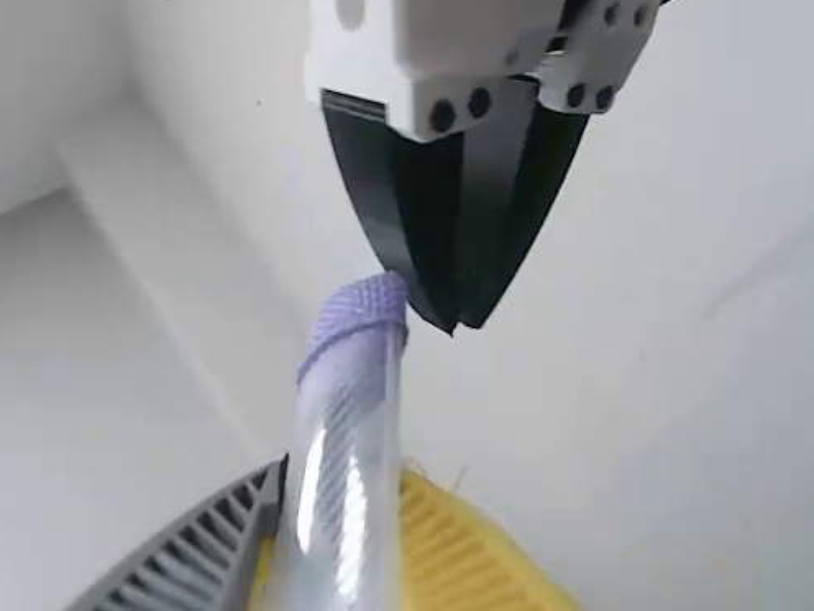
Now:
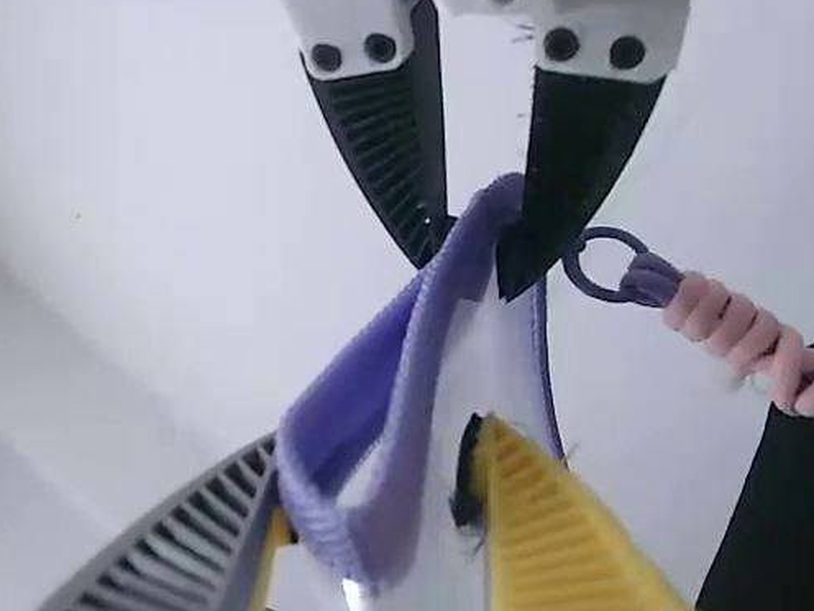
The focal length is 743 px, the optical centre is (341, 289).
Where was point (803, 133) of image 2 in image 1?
out of view
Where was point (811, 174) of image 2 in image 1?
out of view
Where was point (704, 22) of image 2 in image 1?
out of view
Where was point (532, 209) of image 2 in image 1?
moved
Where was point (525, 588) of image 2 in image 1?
on the gripper
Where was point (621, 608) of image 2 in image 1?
on the gripper
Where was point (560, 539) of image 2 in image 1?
on the gripper
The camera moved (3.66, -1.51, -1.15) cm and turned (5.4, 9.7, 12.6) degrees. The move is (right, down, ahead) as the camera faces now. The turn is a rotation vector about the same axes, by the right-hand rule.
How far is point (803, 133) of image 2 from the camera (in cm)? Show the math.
Match in image 1: out of view, so can't triangulate
Depth ≈ 59.0 cm
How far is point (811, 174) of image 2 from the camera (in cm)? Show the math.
Match in image 1: out of view, so can't triangulate
Depth ≈ 60.7 cm
